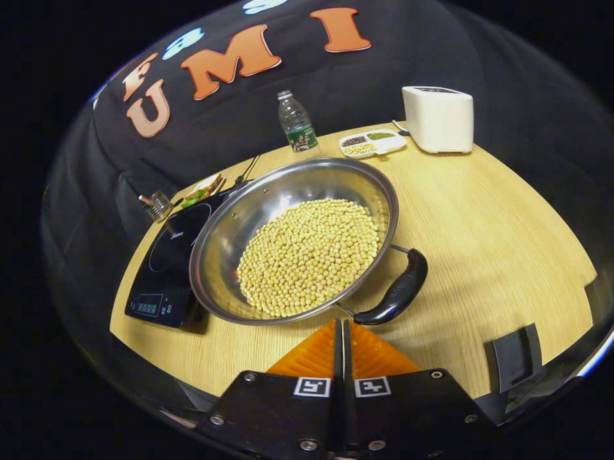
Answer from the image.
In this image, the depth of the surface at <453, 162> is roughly 301 mm.
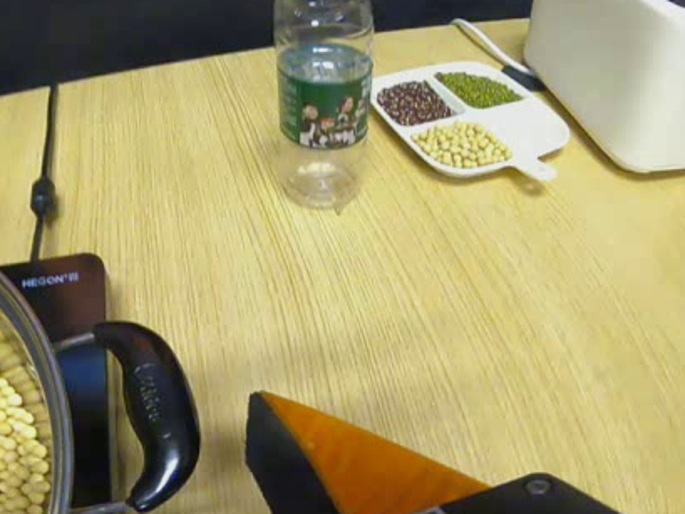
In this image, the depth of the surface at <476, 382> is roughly 301 mm.
